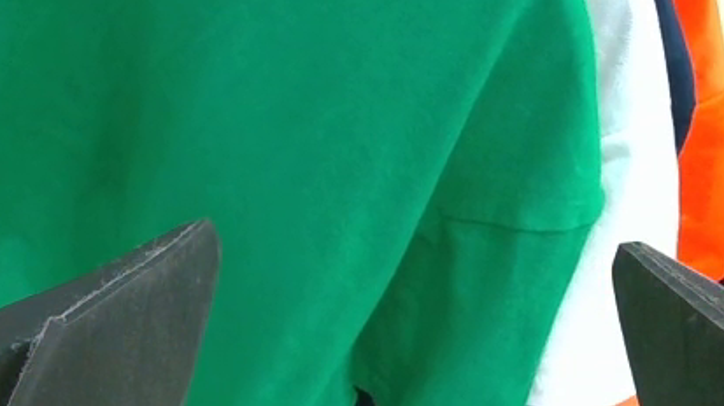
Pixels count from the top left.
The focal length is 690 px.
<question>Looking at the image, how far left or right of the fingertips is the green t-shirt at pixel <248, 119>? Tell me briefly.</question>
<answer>Approximately 0.073 meters to the left.</answer>
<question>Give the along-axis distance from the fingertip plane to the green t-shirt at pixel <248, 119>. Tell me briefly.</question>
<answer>Looks like 0.116 meters.</answer>
